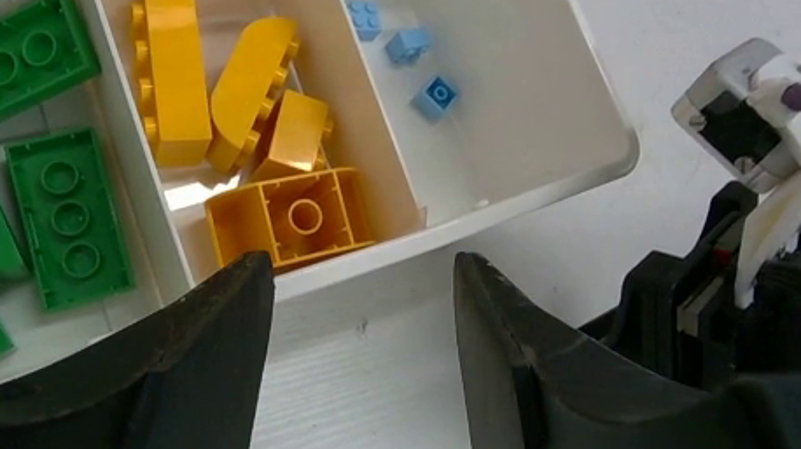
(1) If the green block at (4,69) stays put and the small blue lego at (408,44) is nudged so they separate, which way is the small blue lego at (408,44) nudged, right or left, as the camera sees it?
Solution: right
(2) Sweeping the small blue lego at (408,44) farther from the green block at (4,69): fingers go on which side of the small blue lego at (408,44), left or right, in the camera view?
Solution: left
